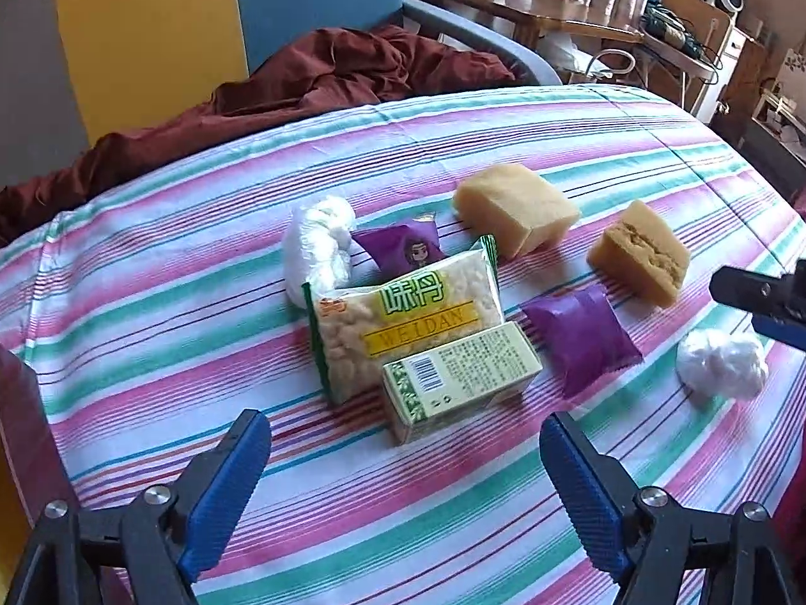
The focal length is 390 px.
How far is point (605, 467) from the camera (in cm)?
8.1
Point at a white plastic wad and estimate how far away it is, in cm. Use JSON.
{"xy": [317, 248], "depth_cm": 20.5}
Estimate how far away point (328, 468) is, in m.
0.17
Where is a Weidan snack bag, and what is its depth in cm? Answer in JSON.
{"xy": [407, 325], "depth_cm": 18.6}
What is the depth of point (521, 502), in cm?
16.5
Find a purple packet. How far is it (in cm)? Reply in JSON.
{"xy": [401, 251], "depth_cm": 21.7}
